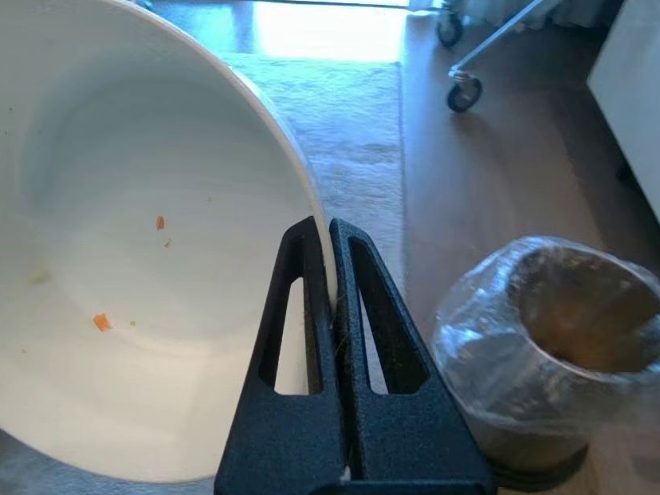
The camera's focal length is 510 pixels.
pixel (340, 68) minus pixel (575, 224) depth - 1.3 ft.
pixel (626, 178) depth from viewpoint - 4.5 ft.
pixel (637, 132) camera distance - 4.2 ft.
